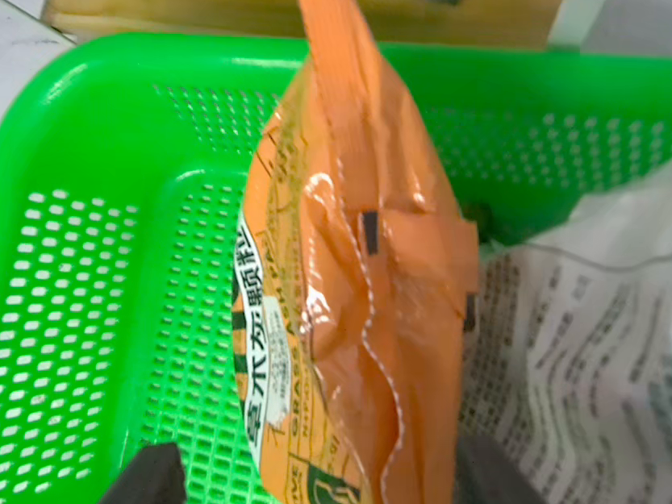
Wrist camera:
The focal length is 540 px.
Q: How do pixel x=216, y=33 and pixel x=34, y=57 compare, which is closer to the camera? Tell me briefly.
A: I'd say pixel x=216, y=33.
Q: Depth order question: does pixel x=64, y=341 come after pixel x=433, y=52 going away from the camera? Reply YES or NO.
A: YES
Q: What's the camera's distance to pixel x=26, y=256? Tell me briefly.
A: Depth: 246 millimeters.
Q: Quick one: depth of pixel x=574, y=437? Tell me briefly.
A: Approximately 120 millimeters.
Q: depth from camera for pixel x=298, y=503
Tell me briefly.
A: Approximately 168 millimeters.
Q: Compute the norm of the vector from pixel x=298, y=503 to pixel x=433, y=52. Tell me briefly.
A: 146 millimeters
